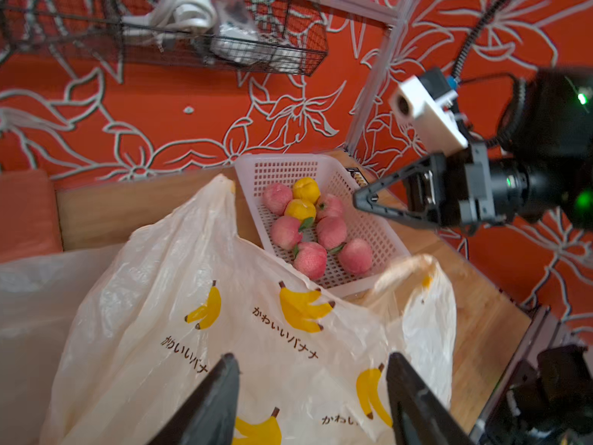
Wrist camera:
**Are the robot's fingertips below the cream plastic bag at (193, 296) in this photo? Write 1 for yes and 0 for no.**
1

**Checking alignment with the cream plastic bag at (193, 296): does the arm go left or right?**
left

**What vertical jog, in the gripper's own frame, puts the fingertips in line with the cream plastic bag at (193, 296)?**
down: 6.3 cm

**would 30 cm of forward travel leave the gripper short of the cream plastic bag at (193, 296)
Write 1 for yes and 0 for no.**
0

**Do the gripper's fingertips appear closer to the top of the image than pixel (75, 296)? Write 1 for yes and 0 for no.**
0

